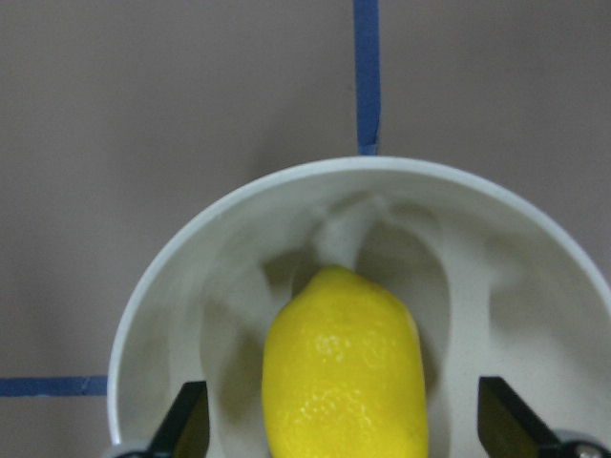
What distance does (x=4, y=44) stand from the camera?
194 mm

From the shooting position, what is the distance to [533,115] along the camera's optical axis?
0.183 meters

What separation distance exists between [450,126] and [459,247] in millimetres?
52

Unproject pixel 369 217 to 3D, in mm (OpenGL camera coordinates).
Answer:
(27, 5, -194)

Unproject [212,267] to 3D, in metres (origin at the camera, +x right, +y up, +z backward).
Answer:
(-0.038, -0.015, -0.177)

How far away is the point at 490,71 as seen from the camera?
182mm

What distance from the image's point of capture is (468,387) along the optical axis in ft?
0.664

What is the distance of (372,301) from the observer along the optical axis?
15.8cm

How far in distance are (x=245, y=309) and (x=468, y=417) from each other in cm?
11.5

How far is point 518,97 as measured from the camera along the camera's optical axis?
0.183 m

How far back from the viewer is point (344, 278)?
172 millimetres

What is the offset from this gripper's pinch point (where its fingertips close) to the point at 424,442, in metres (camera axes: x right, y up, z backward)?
(0.031, -0.020, -0.001)

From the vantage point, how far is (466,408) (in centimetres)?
20.5

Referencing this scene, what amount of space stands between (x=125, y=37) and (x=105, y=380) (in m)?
0.159

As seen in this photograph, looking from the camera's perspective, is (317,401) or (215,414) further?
(215,414)

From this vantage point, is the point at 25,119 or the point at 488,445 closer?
the point at 488,445

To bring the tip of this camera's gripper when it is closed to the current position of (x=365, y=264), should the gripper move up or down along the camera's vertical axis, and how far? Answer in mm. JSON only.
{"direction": "up", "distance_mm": 42}

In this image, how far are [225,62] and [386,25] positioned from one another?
0.068m

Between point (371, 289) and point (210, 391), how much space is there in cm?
8.1

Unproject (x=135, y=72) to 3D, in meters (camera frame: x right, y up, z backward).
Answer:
(-0.075, 0.068, -0.192)

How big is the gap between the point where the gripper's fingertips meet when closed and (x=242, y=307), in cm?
5.7

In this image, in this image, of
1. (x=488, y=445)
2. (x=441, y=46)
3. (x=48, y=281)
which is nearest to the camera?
(x=488, y=445)

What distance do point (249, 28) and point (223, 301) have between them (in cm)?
11.5

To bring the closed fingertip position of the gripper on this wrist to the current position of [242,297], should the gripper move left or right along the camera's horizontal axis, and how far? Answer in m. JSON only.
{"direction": "left", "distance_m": 0.040}

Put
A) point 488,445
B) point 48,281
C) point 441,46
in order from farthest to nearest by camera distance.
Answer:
point 48,281 → point 441,46 → point 488,445

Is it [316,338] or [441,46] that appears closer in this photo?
[316,338]

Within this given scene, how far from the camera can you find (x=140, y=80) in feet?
0.632
